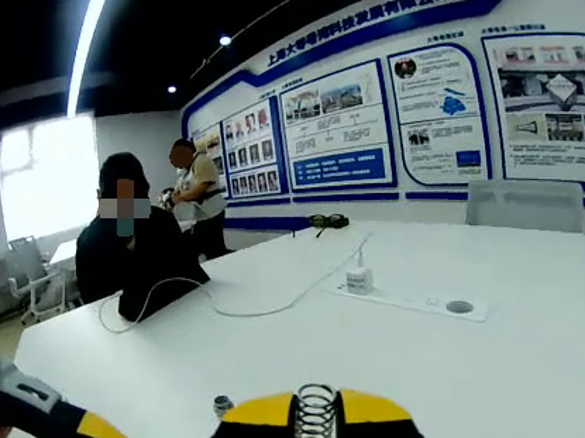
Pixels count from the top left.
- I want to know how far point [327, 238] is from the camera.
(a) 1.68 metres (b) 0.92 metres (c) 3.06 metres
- b
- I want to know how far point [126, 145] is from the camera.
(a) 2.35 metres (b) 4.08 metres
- b
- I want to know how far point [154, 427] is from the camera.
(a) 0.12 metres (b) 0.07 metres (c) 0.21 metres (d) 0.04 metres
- c
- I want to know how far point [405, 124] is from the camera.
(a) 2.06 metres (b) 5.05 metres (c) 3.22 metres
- a
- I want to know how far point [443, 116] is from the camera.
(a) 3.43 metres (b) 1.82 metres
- b
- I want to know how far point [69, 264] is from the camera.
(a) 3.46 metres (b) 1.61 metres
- b
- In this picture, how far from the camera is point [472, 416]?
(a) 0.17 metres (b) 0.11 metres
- a
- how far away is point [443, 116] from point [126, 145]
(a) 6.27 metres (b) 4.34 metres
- b
